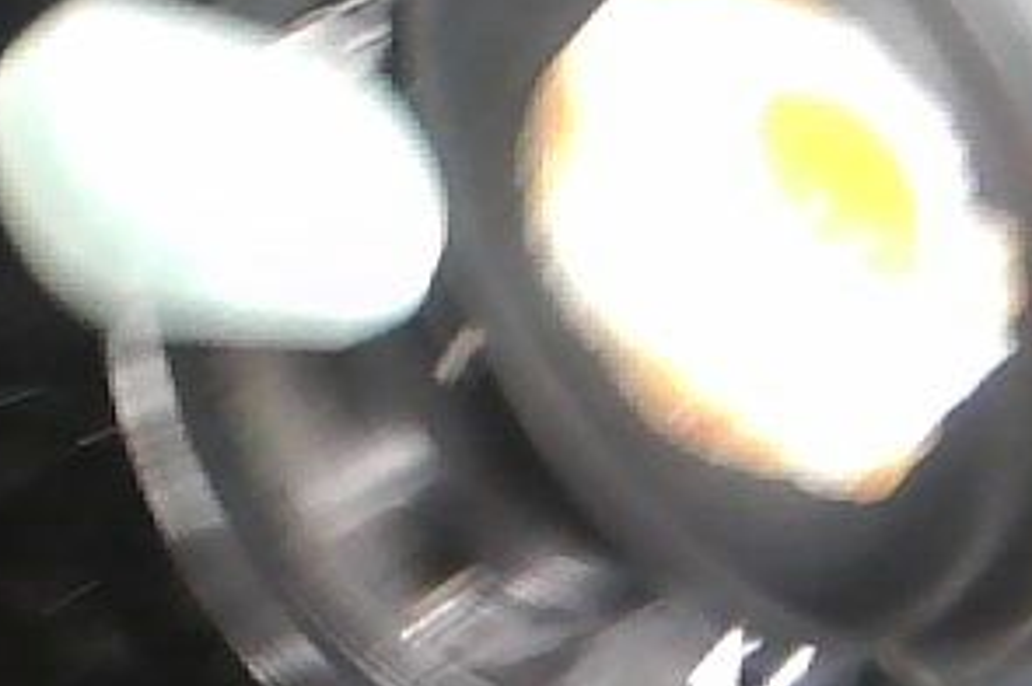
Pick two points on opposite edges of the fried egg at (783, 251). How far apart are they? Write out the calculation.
Actual span ≈ 9.4 cm
Edge pixels: (572, 40), (946, 414)
Span in pixels = √((946 - 572)² + (414 - 40)²) = 529 px
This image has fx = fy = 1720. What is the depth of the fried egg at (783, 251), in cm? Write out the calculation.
Distance = focal length · actual span / span in pixels = 1720 · 9.4 / 529 = 30.6 cm
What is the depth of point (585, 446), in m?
0.230
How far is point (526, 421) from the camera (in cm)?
23.3
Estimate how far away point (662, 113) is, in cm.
28.3
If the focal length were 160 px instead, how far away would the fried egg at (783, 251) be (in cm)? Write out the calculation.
Distance = focal length · actual span / span in pixels = 160 · 9.4 / 529 = 2.8 cm
